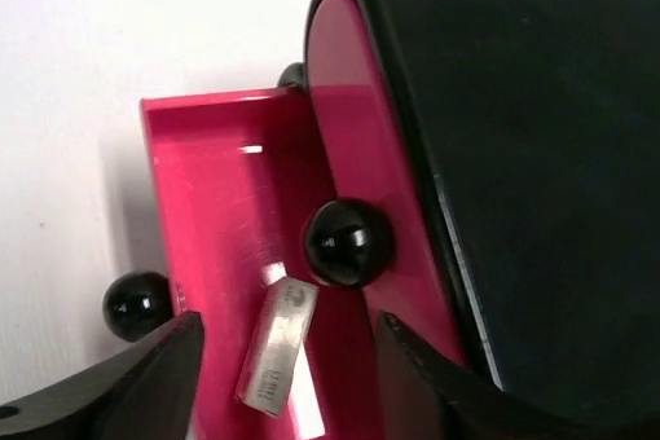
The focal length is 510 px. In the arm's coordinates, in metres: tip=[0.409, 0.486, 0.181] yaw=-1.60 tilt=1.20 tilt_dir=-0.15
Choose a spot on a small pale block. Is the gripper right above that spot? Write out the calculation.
Small pale block: at (276, 346)
Spot straight below the gripper: (250, 348)
Offset right in the image ≈ 0.009 m
Offset up in the image ≈ 0.000 m
Image right, in the arm's axes = (cos(yaw), sin(yaw)) = (cos(-1.60), sin(-1.60)) = (-0.029, -1.000)
Image up, in the arm's axes = (-sin(yaw), cos(yaw)) = (1.000, -0.029)
Move = offset right * image right + offset up * image up = 0.009 * (-0.029, -1.000) + 0.000 * (1.000, -0.029) = (0.000, -0.009) m
New position = tip + move = (0.409, 0.486) + (0.000, -0.009) = (0.409, 0.477) m
Length of the move = sqrt(0.000^2 + (-0.009)^2) = 0.009 m
Lined up (within 0.02 m)? 0.009 < 0.02, so yes
